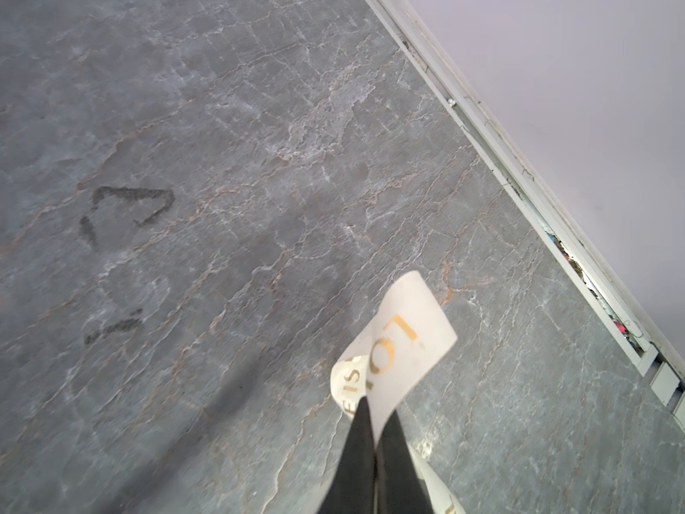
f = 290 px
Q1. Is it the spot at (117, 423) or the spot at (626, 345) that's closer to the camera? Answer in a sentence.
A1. The spot at (117, 423) is closer.

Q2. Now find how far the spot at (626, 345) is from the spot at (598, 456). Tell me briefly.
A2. Estimated: 9.2 centimetres.

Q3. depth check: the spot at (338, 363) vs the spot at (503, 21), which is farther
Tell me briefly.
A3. the spot at (503, 21)

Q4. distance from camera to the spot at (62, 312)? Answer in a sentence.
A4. Its depth is about 17.1 centimetres.

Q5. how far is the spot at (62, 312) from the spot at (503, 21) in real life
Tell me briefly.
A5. Best guess: 35.9 centimetres.

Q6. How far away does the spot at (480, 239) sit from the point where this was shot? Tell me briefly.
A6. Maybe 21.1 centimetres.

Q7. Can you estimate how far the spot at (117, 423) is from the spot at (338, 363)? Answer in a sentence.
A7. They're about 11.4 centimetres apart.

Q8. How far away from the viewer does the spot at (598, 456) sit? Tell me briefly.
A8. Close to 18.9 centimetres.

